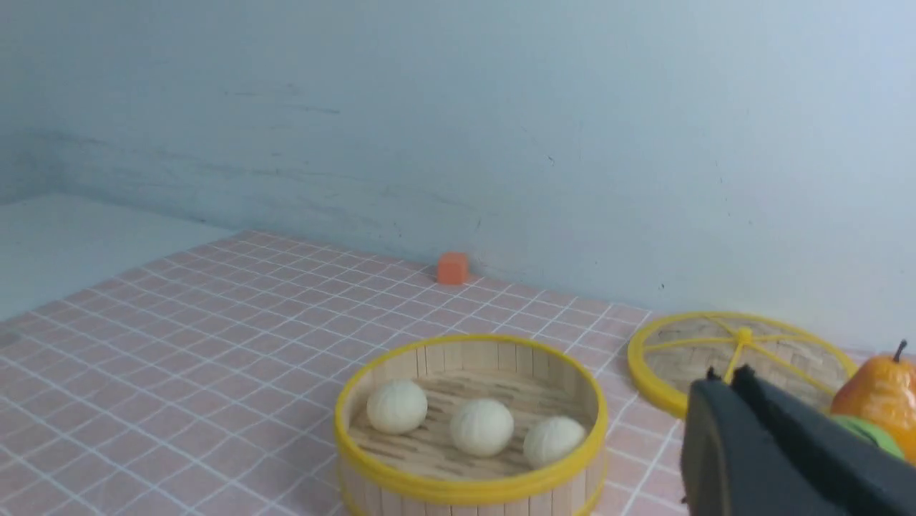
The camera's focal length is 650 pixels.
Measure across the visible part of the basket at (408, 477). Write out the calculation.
Actual span ≈ 21.6 cm
Edges: (335, 425), (607, 425)
Apparent span = 607 - 335 = 272 px
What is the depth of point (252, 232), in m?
1.14
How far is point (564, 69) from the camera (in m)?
0.75
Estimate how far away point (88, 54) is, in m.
1.14
